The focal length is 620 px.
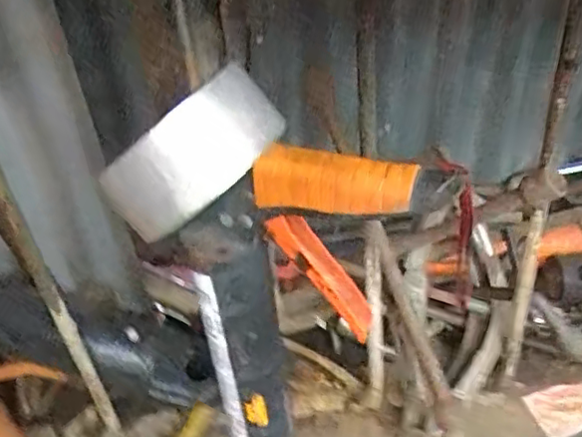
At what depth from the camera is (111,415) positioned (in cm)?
66.4

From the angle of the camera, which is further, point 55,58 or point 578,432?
point 578,432

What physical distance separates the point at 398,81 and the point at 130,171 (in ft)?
1.599

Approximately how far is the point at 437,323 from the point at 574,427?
0.179 m

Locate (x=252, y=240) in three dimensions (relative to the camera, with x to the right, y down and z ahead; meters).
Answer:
(-0.022, 0.013, 0.358)

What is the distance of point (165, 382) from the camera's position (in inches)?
26.09

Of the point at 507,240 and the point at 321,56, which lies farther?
the point at 507,240

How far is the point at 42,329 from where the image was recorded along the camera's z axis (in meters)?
0.699

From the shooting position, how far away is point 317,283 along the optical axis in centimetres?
36.0

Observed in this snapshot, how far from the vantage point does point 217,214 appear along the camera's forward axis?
35.2cm

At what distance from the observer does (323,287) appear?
14.24 inches

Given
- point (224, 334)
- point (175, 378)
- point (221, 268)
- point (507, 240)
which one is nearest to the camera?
point (221, 268)

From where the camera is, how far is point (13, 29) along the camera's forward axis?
53.3cm

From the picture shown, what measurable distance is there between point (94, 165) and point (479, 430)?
1.591 feet

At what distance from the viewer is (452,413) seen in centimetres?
59.8

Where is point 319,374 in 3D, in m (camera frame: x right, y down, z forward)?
(0.033, 0.178, 0.704)

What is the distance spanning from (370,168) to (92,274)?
49.5 centimetres

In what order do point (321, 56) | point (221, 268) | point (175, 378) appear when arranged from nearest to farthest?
point (221, 268), point (321, 56), point (175, 378)

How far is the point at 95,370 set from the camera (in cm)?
61.5

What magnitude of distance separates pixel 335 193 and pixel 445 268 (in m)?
0.493

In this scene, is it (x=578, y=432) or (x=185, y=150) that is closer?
(x=185, y=150)

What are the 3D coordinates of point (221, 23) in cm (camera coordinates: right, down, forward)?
(-4.9, -13.7, 43.4)

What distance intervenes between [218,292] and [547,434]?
462 millimetres
